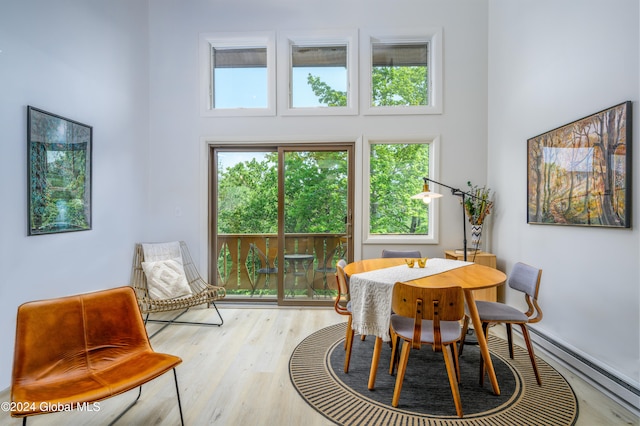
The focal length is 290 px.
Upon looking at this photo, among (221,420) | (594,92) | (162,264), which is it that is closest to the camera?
(221,420)

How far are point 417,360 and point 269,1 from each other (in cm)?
433

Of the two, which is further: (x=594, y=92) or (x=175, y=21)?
(x=175, y=21)

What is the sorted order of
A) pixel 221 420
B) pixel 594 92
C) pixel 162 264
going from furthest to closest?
pixel 162 264
pixel 594 92
pixel 221 420

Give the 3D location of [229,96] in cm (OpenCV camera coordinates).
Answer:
(-118, -152, 381)

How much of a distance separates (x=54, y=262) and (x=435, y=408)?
306cm

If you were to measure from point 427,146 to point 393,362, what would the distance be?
8.71ft

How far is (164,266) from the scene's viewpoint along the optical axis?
10.8ft

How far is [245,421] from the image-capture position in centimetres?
175

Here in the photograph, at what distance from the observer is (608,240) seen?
6.58 ft

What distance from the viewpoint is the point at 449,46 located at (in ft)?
11.9

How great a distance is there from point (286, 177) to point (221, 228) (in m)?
1.11

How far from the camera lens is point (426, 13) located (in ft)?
11.9

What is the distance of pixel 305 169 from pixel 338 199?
0.58 meters

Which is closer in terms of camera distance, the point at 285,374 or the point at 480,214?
the point at 285,374

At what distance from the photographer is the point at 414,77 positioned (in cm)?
376

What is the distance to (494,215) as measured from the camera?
11.5 ft

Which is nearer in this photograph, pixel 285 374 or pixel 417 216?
pixel 285 374

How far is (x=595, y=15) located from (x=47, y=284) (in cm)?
464

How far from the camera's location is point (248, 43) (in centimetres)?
379

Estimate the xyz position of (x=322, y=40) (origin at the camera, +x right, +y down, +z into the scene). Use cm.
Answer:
(3, -221, 374)

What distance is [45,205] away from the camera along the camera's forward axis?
7.59ft

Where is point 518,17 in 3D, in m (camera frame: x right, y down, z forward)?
(2.07, -2.04, 3.04)
